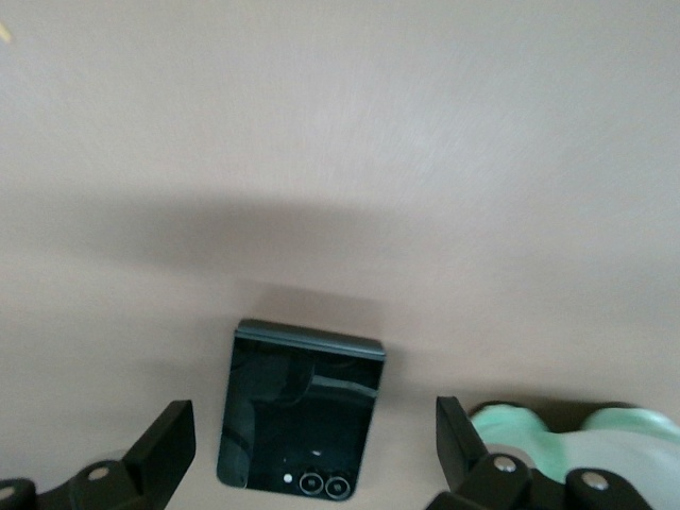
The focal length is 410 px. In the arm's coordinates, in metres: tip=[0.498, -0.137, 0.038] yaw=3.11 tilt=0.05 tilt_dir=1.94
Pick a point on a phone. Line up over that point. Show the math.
Phone: at (300, 419)
Spot straight below the gripper: (317, 379)
Gap right in the image: about -0.008 m
Gap up in the image: about -0.019 m
Image right, in the arm's axes = (cos(yaw), sin(yaw)) = (cos(3.11), sin(3.11)) = (-1.000, 0.032)
Image up, in the arm's axes = (-sin(yaw), cos(yaw)) = (-0.032, -1.000)
Move = gap right * image right + gap up * image up = -0.008 * (-1.000, 0.032) + (-0.019) * (-0.032, -1.000) = (0.009, 0.019) m
Target = tip + move = (0.498, -0.137) + (0.009, 0.019) = (0.507, -0.118) m
Length of the move = sqrt(0.009^2 + 0.019^2) = 0.021 m
Lined up already (within 0.02 m)? 0.021 >= 0.02, so no
